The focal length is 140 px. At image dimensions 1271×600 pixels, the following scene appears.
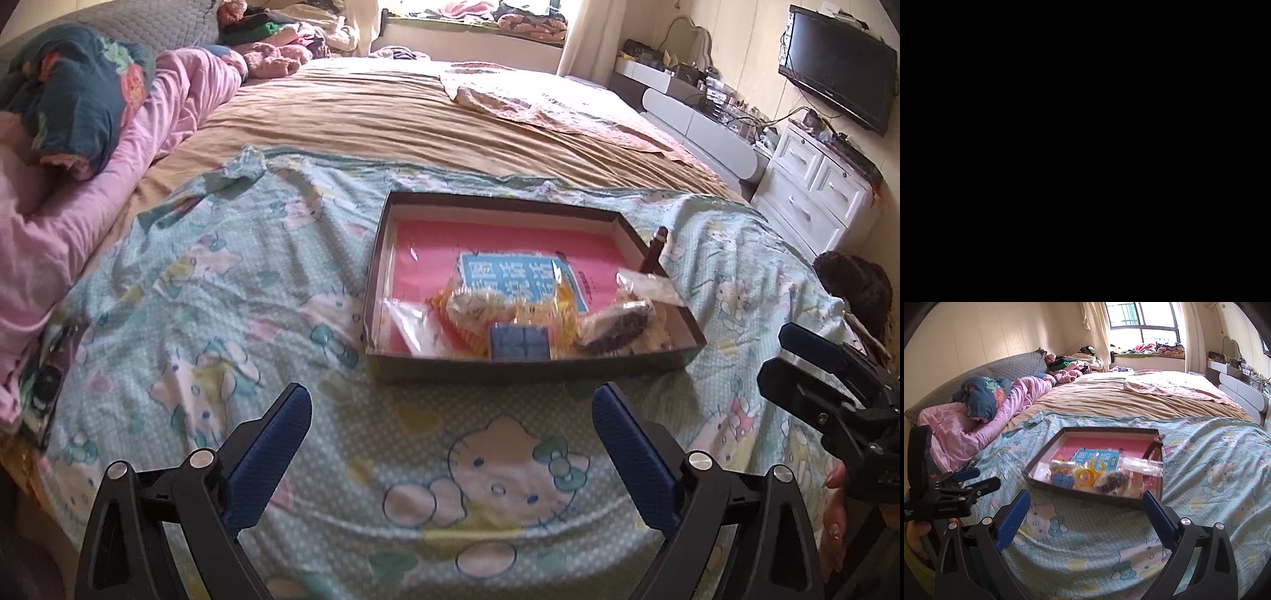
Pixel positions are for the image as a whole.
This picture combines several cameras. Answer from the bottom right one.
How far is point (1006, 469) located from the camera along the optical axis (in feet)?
1.31

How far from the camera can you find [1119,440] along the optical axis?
0.40m

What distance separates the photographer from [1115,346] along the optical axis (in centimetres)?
240.2

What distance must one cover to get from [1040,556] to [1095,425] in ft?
1.45

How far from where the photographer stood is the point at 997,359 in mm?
1308

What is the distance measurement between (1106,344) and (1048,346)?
1104mm

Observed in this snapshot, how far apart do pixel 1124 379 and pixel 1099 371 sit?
1351 millimetres

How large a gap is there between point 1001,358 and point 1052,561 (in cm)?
214.0

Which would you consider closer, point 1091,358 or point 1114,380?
point 1114,380

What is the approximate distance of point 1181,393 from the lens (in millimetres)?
621

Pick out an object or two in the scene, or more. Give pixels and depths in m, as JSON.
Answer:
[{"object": "dark floral pillow", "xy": [982, 398], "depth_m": 0.493}]

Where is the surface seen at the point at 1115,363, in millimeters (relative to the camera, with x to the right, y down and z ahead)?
(598, -1787, 2370)

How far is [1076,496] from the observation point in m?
0.27

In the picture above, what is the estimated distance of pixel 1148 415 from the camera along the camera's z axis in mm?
497

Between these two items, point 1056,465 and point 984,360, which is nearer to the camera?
point 1056,465

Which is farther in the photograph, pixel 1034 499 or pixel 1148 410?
pixel 1148 410

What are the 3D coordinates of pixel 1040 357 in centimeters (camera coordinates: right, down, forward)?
(-71.1, -149.0, 175.5)

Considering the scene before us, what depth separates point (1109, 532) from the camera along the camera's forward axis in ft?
0.67
